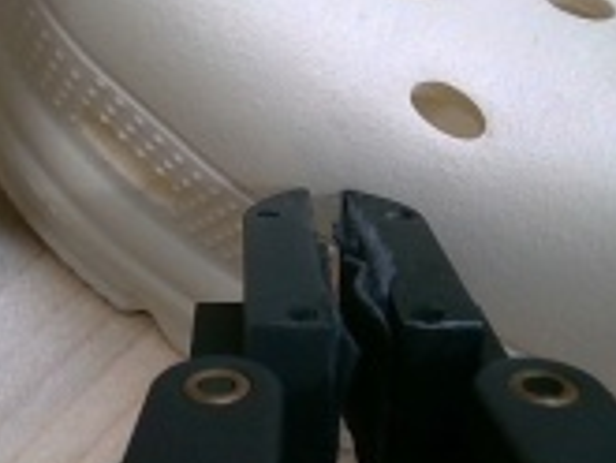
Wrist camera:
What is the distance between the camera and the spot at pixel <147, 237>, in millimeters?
Roughly 117 mm.
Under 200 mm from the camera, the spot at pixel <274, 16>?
Yes.
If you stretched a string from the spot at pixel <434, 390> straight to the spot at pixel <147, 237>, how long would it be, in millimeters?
Best guess: 56 mm.
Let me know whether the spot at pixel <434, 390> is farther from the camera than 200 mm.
No.
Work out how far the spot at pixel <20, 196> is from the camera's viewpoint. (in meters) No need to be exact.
Maybe 0.14 m.
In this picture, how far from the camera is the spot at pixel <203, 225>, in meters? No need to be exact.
It's roughly 0.11 m from the lens.
